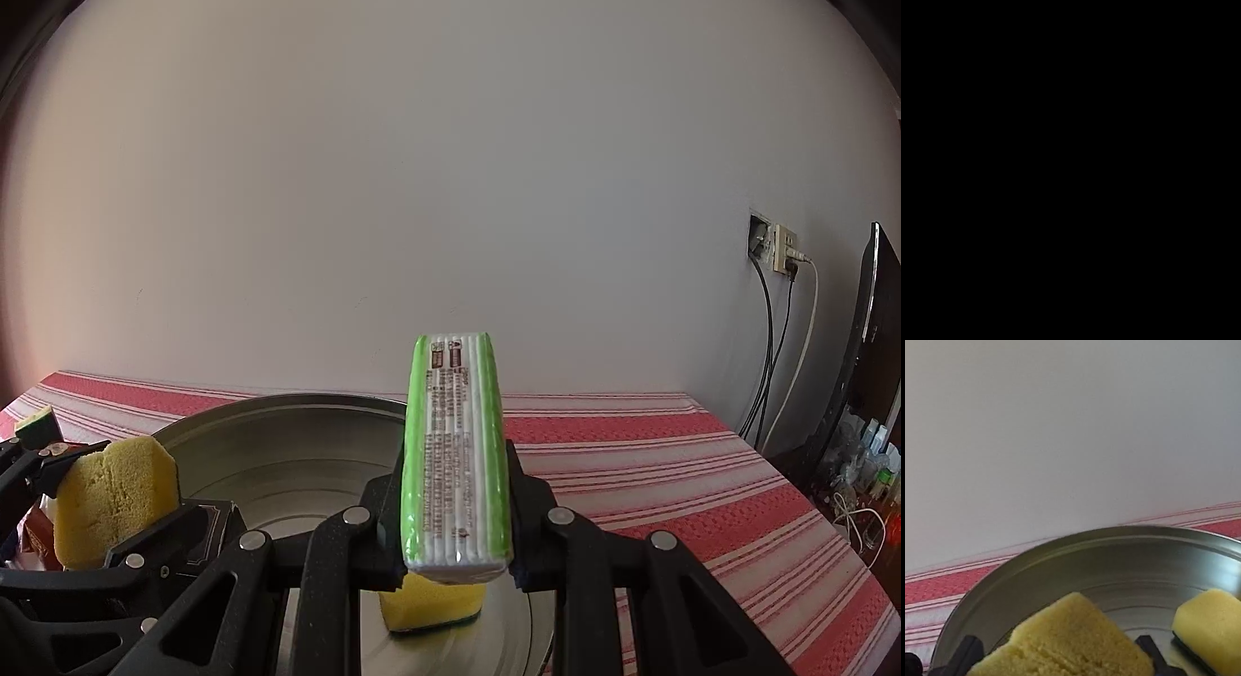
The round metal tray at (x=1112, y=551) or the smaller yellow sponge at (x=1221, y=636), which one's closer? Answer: the smaller yellow sponge
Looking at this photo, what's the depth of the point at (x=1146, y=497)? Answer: 44.3 centimeters
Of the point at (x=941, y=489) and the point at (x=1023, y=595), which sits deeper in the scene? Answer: the point at (x=941, y=489)
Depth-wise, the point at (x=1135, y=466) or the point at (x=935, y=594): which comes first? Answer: the point at (x=935, y=594)
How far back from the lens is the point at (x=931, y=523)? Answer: 36.0 centimeters
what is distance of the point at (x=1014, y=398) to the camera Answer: 34.1 centimeters
